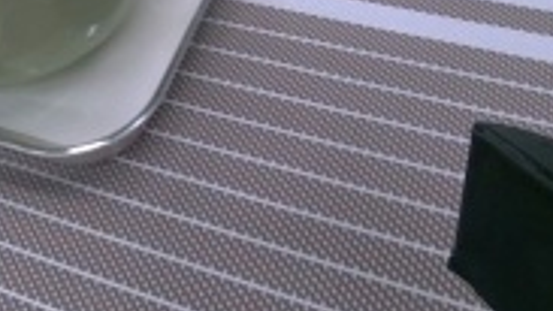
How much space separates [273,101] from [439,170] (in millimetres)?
55

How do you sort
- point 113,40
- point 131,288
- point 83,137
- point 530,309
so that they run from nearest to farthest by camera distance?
point 530,309 → point 131,288 → point 83,137 → point 113,40

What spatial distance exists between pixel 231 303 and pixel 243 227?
0.023 metres

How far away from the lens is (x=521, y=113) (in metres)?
0.213

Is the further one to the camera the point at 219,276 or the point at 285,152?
the point at 285,152

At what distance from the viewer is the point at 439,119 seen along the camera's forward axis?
0.212m

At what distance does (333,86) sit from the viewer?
0.219 m

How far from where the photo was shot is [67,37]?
191 mm

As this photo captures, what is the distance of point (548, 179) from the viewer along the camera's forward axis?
3.30 inches

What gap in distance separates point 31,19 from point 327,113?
9.6 cm

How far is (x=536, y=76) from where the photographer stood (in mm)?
220

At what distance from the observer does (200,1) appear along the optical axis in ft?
0.702

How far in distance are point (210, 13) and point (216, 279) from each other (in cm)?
10.1

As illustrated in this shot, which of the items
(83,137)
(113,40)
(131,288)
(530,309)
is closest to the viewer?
(530,309)

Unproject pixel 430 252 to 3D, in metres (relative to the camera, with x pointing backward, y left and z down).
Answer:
(-0.190, -0.041, 0.026)

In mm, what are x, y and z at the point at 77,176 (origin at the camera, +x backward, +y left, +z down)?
(-201, 63, 7)

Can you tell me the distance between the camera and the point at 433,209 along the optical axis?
196mm

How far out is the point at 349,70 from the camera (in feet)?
0.729

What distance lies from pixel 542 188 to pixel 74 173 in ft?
0.498

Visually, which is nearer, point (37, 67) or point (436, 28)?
point (37, 67)

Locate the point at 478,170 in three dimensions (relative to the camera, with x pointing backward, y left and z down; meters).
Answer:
(-0.095, -0.027, 0.002)

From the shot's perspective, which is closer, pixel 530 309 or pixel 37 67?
pixel 530 309

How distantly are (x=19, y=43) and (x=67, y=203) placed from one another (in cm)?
5.1
